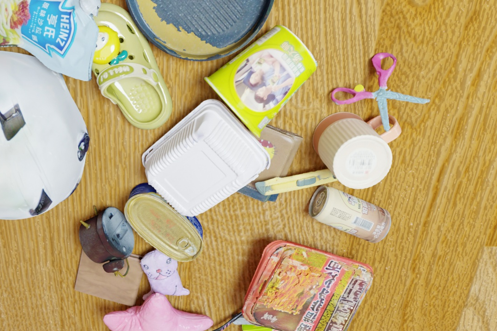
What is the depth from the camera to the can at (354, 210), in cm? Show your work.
Edge pixels: (310, 199), (389, 230)
Actual span parallel to the image plane: about 13.5 cm
Span in the image = sqrt((389 - 310)^2 + (230 - 199)^2) = 85 px
Focal length: about 420 px
Depth = focal length * actual span / span in the image = 420 * 13.5 / 85 = 66.7 cm
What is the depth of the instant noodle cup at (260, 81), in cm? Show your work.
Edge pixels: (229, 107), (302, 41)
Actual span parallel to the image plane: about 13.3 cm
Span in the image = sqrt((302 - 229)^2 + (107 - 41)^2) = 98 px
Depth = focal length * actual span / span in the image = 420 * 13.3 / 98 = 57.0 cm
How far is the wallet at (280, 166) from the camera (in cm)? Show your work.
Edge pixels: (284, 130), (257, 199)
Actual span parallel to the image plane: about 11.5 cm
Span in the image = sqrt((284 - 257)^2 + (199 - 130)^2) = 74 px
Depth = focal length * actual span / span in the image = 420 * 11.5 / 74 = 65.3 cm
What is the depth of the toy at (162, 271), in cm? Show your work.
Edge pixels: (157, 249), (157, 293)
Actual span parallel to the image plane: about 7.5 cm
Span in the image = 293 - 249 = 44 px
Depth = focal length * actual span / span in the image = 420 * 7.5 / 44 = 71.6 cm
